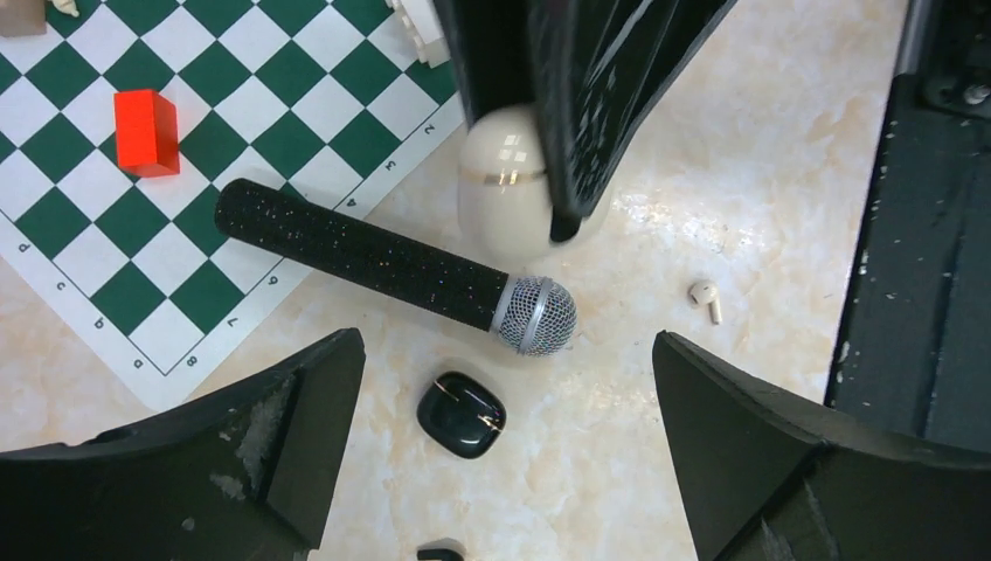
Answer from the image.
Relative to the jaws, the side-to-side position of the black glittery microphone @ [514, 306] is 0.006 m to the right.
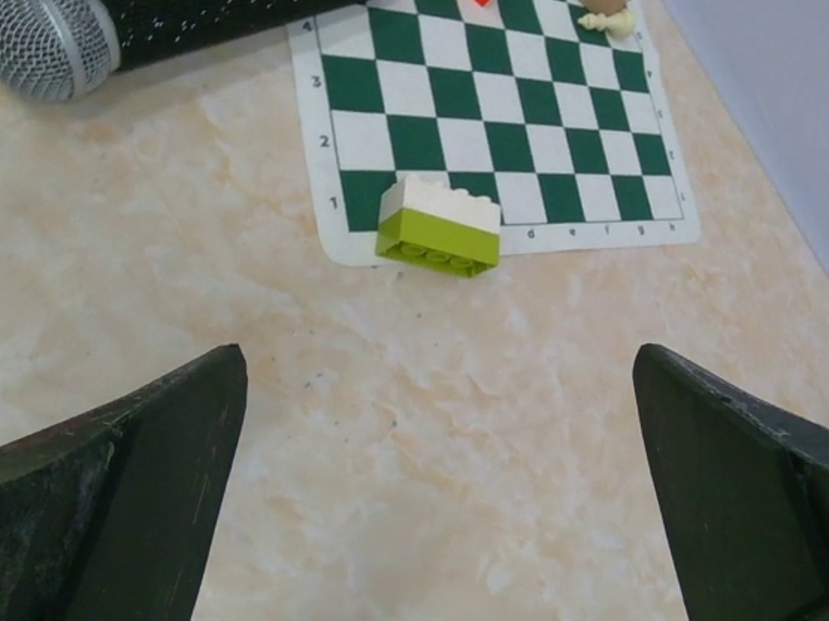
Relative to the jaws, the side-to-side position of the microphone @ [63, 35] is 0.160 m to the left.
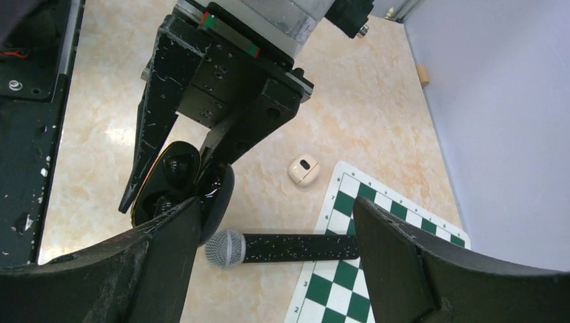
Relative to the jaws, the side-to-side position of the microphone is 0.060 m to the left.
